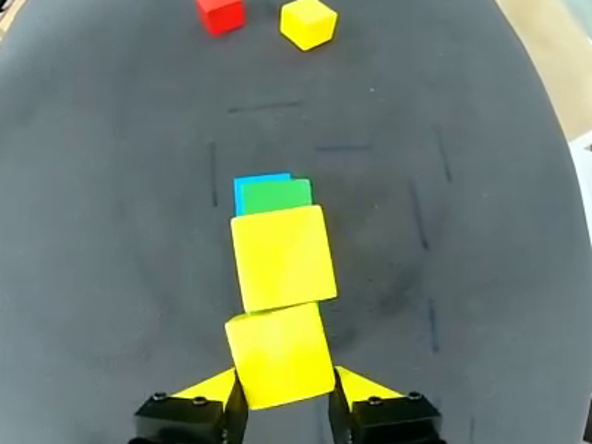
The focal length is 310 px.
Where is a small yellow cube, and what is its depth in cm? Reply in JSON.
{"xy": [281, 246], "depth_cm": 9.7}
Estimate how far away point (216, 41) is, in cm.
20.0
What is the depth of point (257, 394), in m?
0.093
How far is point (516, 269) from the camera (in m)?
0.198
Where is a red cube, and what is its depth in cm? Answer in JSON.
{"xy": [219, 5], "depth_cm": 17.3}
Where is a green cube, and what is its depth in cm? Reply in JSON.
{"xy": [265, 196], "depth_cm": 12.9}
